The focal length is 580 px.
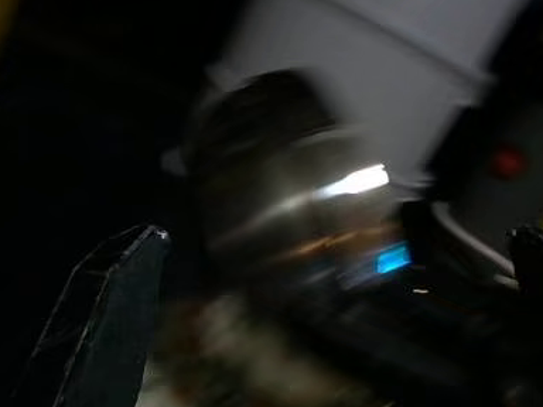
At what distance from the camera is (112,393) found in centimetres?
8.1

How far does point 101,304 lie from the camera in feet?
0.260

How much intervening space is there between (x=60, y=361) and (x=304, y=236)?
0.118m

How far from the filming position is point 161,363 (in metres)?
0.271

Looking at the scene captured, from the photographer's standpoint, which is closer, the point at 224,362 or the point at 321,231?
the point at 321,231

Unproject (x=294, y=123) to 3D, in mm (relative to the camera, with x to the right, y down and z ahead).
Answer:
(8, -27, 191)

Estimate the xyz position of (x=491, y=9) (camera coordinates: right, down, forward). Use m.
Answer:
(0.164, -0.145, 0.415)

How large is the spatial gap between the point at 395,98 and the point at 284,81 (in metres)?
0.242

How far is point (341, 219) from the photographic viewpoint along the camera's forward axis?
0.182m

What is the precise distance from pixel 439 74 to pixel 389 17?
6.1 centimetres

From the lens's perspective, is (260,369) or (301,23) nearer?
(260,369)

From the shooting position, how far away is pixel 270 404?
10.83 inches

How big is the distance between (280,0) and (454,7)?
133 millimetres

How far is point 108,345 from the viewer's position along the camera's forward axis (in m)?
0.079

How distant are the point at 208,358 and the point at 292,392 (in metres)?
0.044

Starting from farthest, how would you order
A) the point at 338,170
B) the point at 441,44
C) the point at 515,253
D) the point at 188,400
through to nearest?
the point at 441,44, the point at 188,400, the point at 338,170, the point at 515,253

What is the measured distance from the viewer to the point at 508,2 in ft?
1.369

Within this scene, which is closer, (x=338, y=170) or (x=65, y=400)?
(x=65, y=400)

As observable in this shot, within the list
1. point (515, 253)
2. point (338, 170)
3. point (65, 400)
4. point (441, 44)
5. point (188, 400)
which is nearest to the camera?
point (65, 400)

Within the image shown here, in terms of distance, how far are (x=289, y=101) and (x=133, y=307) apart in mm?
124

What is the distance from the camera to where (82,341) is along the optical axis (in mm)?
74

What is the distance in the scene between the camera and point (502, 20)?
426mm

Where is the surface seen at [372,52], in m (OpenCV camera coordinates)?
(0.075, -0.112, 0.419)
